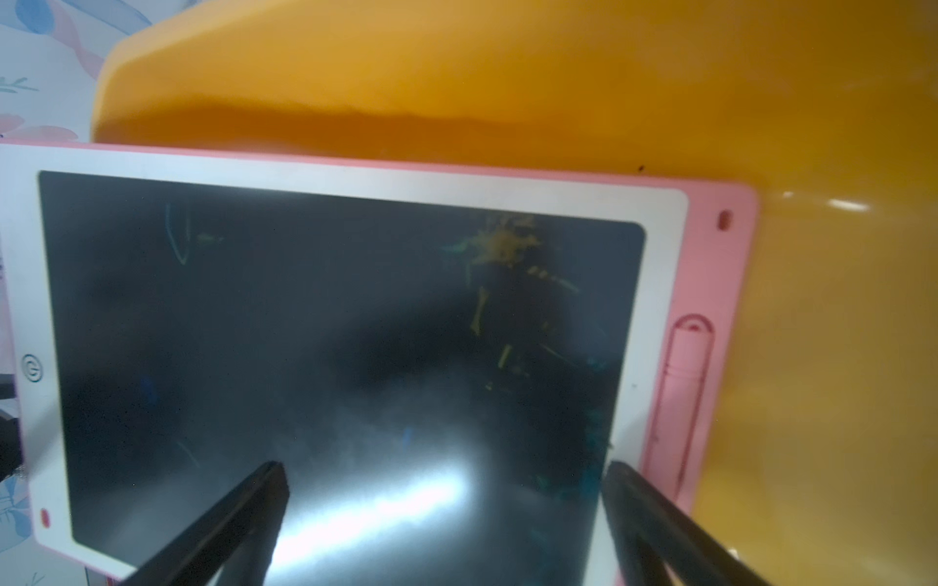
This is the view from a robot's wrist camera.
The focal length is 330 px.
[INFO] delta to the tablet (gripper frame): 13 millimetres left / 34 millimetres up / 22 millimetres forward
